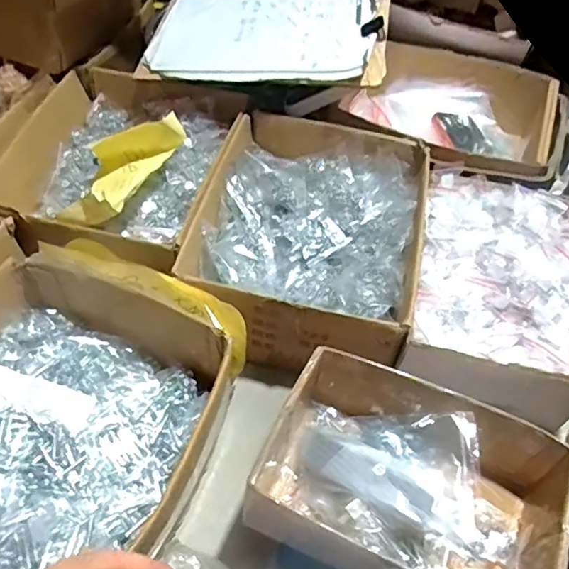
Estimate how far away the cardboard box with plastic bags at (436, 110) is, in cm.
79.6
